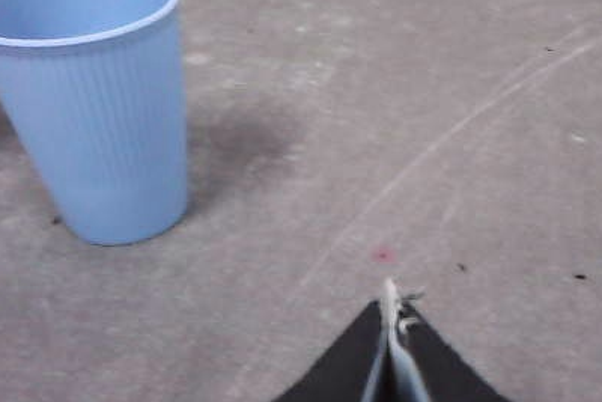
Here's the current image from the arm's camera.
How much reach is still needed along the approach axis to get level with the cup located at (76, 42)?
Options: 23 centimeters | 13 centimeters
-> 13 centimeters
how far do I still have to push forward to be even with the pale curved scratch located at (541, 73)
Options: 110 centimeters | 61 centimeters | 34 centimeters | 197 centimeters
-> 34 centimeters
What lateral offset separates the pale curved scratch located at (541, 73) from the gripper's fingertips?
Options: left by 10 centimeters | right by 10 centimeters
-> right by 10 centimeters
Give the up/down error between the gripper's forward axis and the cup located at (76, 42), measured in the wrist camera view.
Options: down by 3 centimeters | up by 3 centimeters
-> up by 3 centimeters
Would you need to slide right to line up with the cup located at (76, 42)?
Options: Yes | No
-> No
